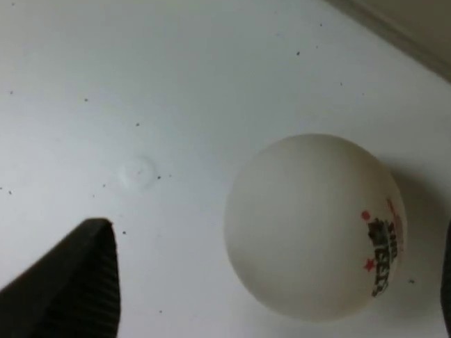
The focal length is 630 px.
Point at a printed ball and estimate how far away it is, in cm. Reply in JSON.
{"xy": [314, 227], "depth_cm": 12.8}
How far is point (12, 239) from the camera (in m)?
0.18
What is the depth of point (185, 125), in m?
0.18
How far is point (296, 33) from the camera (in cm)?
18.6
